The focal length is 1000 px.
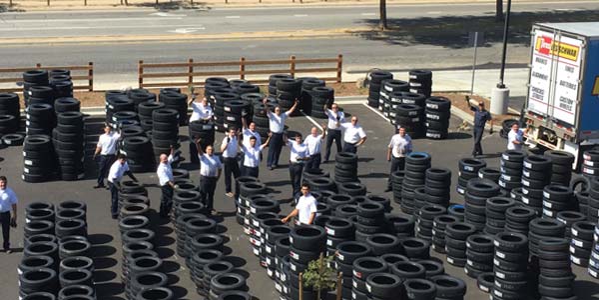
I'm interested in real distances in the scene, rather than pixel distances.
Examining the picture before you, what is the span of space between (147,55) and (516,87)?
17179mm

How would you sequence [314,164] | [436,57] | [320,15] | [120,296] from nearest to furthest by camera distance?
1. [120,296]
2. [314,164]
3. [436,57]
4. [320,15]

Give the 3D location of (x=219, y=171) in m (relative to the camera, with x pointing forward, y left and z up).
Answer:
(25.78, 2.08, -0.56)

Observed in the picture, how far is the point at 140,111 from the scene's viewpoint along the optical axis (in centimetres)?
3164

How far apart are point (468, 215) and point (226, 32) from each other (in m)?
31.0

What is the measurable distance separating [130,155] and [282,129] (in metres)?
4.51

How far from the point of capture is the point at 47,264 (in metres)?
20.6

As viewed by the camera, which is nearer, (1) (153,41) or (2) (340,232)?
(2) (340,232)

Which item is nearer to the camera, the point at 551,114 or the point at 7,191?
the point at 7,191

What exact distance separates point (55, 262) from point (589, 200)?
12.8 metres

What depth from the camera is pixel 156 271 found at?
67.4ft

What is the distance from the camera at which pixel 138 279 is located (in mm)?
20203

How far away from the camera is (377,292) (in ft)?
62.6

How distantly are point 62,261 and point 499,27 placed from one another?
133ft

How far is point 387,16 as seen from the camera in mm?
59156

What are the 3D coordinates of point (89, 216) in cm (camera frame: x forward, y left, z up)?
(2559, 540, -171)

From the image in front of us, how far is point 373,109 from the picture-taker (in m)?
37.5

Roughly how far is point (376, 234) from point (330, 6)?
4333cm

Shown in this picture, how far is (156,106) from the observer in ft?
104

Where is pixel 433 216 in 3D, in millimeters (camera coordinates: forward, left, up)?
(24250, -3271, -1617)

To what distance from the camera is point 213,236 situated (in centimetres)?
2233

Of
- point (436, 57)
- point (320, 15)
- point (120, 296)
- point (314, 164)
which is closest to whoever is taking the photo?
point (120, 296)

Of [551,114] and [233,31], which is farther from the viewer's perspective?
[233,31]
